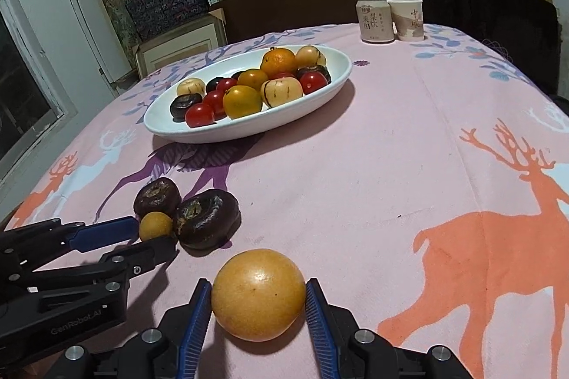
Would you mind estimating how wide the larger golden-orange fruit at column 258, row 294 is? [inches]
Best guess: 1.7 in.
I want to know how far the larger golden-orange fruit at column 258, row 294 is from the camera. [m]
Approximately 0.106 m.
